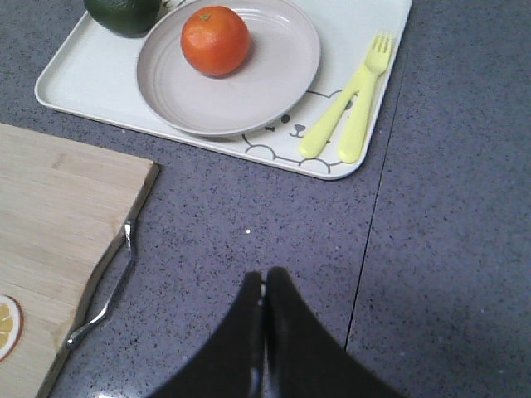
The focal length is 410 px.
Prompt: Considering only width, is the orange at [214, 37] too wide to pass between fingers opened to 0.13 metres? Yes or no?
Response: No

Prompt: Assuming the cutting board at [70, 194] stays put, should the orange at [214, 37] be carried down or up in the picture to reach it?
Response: down

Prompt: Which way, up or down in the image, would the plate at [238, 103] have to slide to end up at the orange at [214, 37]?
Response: up

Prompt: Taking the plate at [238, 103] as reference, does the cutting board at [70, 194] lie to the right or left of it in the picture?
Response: left

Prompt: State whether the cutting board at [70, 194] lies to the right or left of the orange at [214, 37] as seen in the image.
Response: left

